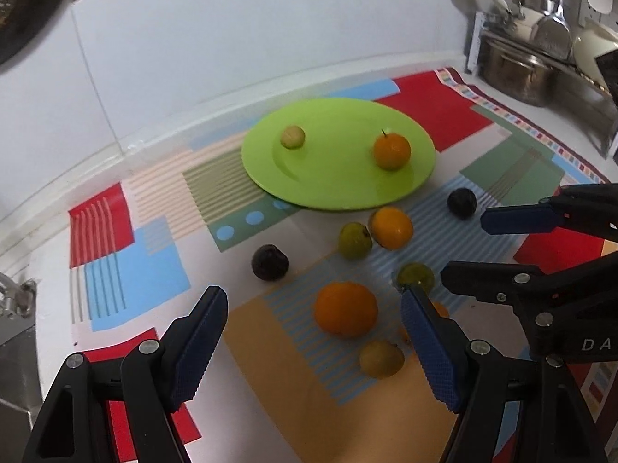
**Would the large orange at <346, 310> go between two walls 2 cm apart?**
No

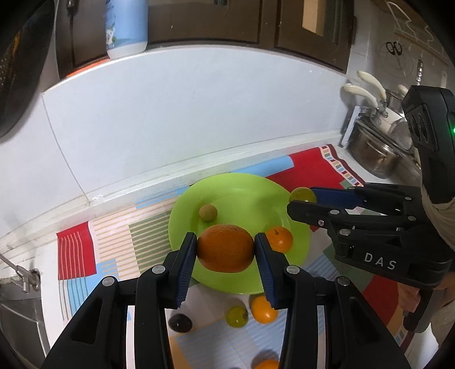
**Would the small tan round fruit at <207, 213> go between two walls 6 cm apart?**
Yes

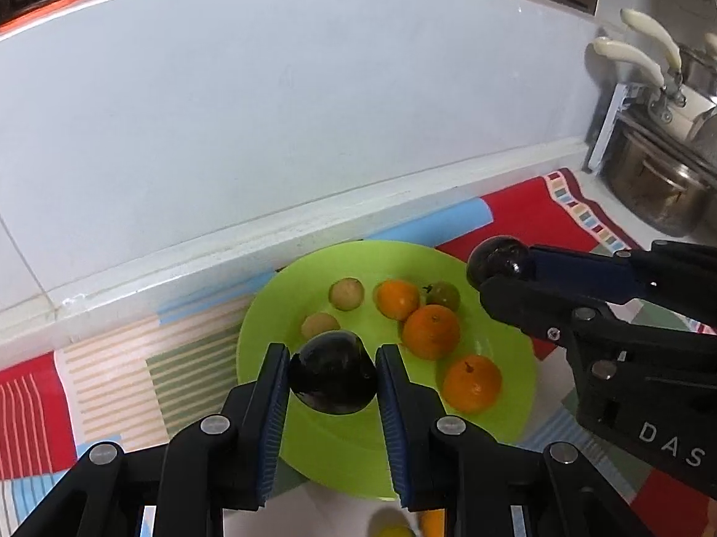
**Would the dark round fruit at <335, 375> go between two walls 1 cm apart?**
No

